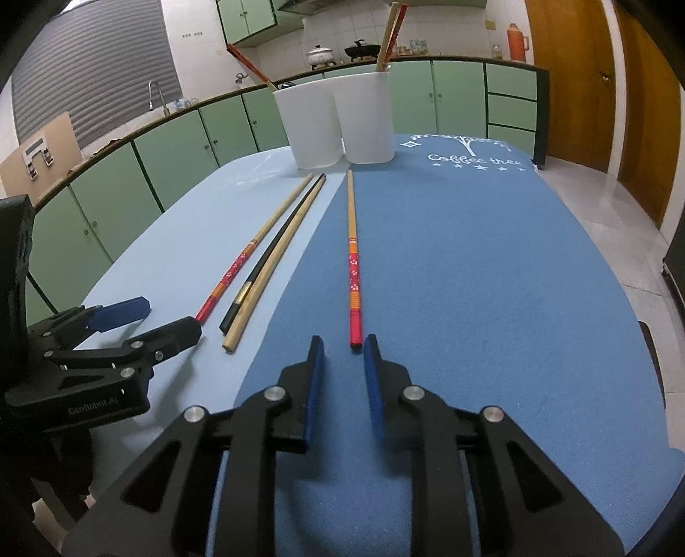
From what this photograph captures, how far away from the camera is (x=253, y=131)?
5.596 ft

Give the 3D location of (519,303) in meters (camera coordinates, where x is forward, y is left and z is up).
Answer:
(0.127, -0.102, -0.013)

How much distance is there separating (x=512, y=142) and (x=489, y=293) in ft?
6.329

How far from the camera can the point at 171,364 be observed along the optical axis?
137 millimetres

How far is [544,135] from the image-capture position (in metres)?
1.199

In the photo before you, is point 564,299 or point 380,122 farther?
point 380,122

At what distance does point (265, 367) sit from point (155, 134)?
63.58 inches

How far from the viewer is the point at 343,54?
5.659 ft

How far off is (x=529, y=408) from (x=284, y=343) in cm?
12.9

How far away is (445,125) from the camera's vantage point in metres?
1.541

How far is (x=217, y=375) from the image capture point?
12.8 cm

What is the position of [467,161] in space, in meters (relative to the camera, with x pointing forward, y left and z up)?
(0.287, -0.160, 0.153)

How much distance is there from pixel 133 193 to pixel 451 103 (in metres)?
2.064

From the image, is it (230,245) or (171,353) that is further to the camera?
(230,245)

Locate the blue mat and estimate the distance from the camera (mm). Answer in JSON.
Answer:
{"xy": [492, 279], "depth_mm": 144}

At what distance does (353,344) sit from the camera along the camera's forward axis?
12.8 cm

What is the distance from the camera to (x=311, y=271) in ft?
0.586

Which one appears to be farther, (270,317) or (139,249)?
(139,249)
